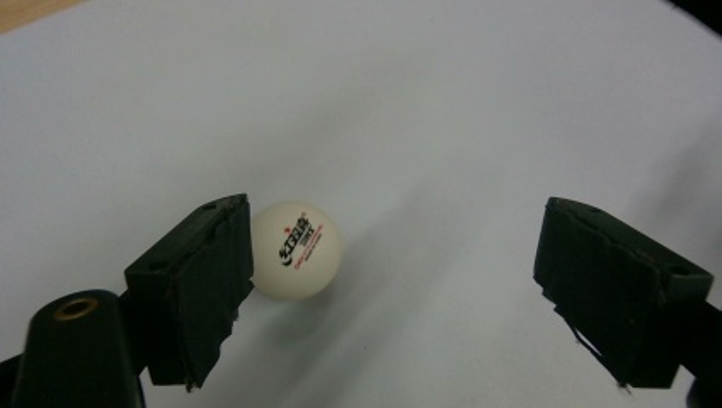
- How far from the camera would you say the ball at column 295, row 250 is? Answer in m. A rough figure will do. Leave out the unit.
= 0.13
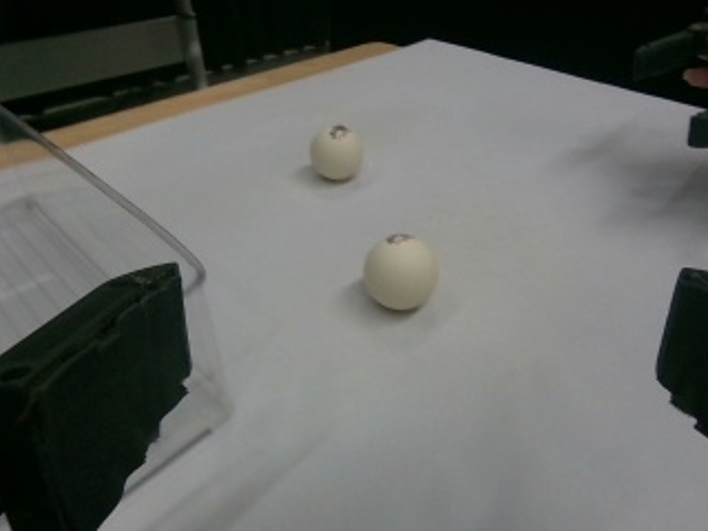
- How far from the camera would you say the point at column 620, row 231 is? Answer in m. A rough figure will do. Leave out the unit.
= 0.33
